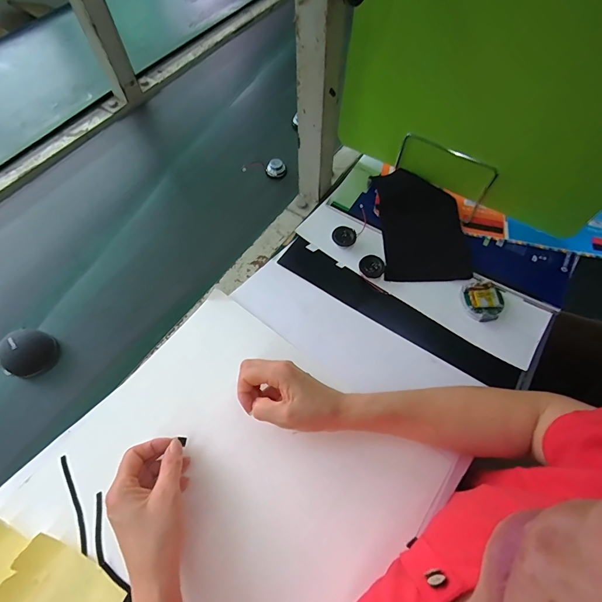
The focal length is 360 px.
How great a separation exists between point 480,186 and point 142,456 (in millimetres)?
588

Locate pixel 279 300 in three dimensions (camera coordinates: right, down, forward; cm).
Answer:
(-3.0, -0.1, 50.5)

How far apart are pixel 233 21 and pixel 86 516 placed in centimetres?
107.4

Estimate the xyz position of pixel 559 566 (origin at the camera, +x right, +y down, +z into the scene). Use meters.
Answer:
(0.053, 0.054, 0.073)

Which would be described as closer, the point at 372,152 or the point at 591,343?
the point at 372,152

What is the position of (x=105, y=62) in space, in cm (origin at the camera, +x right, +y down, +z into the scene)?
(-36.1, -44.0, 66.4)

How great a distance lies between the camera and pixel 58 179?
635mm

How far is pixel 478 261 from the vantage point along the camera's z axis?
55.7cm

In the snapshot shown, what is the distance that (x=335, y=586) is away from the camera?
1.171ft

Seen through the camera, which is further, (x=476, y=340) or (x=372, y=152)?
(x=372, y=152)

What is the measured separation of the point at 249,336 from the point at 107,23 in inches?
24.07

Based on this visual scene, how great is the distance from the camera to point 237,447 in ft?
1.375

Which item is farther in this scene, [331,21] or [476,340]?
[476,340]

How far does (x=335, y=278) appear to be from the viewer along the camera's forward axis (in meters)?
0.526

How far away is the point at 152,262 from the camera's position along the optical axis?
0.587 meters

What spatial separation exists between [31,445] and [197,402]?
21.8 cm

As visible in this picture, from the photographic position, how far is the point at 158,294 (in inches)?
23.25

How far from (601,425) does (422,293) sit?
0.248 m

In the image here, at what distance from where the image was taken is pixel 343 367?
0.475 meters

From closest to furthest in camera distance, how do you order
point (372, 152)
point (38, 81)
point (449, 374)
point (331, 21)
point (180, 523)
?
point (180, 523), point (331, 21), point (449, 374), point (372, 152), point (38, 81)

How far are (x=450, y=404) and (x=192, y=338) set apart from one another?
13.14 inches

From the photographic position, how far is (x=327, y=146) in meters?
0.528

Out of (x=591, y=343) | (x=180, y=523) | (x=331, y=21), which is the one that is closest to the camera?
(x=180, y=523)
